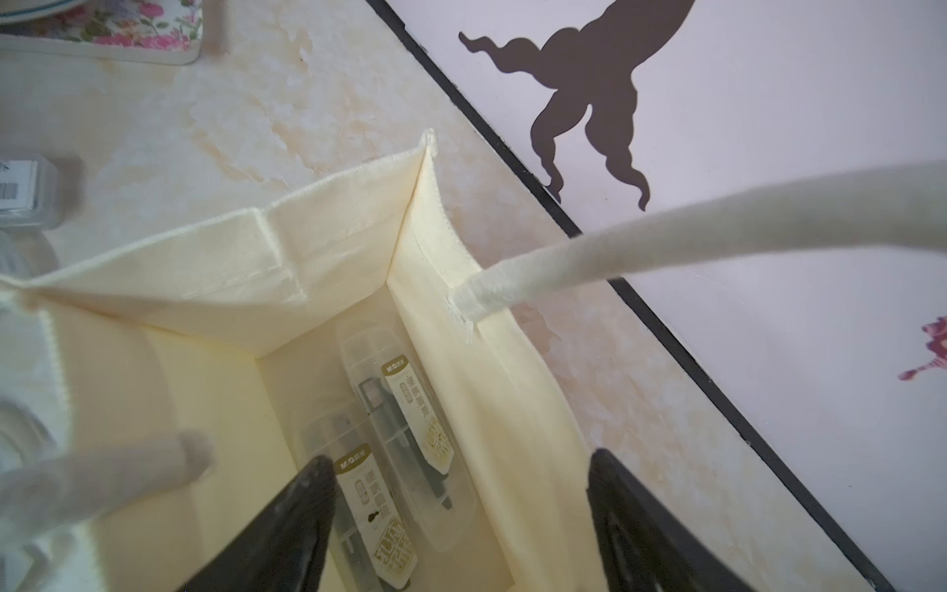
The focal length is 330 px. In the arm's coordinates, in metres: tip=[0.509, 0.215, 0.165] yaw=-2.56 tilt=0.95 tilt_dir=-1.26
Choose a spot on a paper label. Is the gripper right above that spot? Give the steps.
Paper label: pixel (406, 387)
Where the gripper would land: (388, 461)
Gap right in the picture ≈ 0.006 m
Gap up in the picture ≈ 0.042 m
Picture right, in the arm's axes = (cos(yaw), sin(yaw)) = (cos(-2.56), sin(-2.56)) = (-0.836, -0.549)
Picture up, in the arm's axes = (-sin(yaw), cos(yaw)) = (0.549, -0.836)
Move = gap right · picture right + gap up · picture up = 0.006 · (-0.836, -0.549) + 0.042 · (0.549, -0.836) = (0.018, -0.038) m
Goal = tip + move = (0.509, 0.215) + (0.018, -0.038) = (0.527, 0.177) m
Length of the move = √(0.018² + (-0.038)²) = 0.042 m
Lined up (within 0.02 m)? 0.042 ≥ 0.02, so no
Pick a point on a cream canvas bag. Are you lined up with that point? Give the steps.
Cream canvas bag: pixel (163, 319)
Where the gripper would land: (388, 461)
Gap right in the picture ≈ -0.095 m
Gap up in the picture ≈ 0.041 m
Picture right, in the arm's axes = (cos(yaw), sin(yaw)) = (cos(-2.56), sin(-2.56)) = (-0.836, -0.549)
Picture up, in the arm's axes = (-sin(yaw), cos(yaw)) = (0.549, -0.836)
Move = gap right · picture right + gap up · picture up = -0.095 · (-0.836, -0.549) + 0.041 · (0.549, -0.836) = (0.102, 0.018) m
Goal = tip + move = (0.509, 0.215) + (0.102, 0.018) = (0.611, 0.233) m
Length of the move = √(0.102² + 0.018²) = 0.104 m
Lined up (within 0.02 m)? 0.104 ≥ 0.02, so no
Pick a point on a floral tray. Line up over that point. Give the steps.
Floral tray: pixel (120, 29)
Where the gripper would land: (388, 461)
Gap right in the picture ≈ -0.228 m
Gap up in the picture ≈ 0.270 m
Picture right, in the arm's axes = (cos(yaw), sin(yaw)) = (cos(-2.56), sin(-2.56)) = (-0.836, -0.549)
Picture up, in the arm's axes = (-sin(yaw), cos(yaw)) = (0.549, -0.836)
Move = gap right · picture right + gap up · picture up = -0.228 · (-0.836, -0.549) + 0.270 · (0.549, -0.836) = (0.339, -0.101) m
Goal = tip + move = (0.509, 0.215) + (0.339, -0.101) = (0.848, 0.114) m
Length of the move = √(0.339² + (-0.101)²) = 0.354 m
Already lined up (within 0.02 m)? 0.354 ≥ 0.02, so no
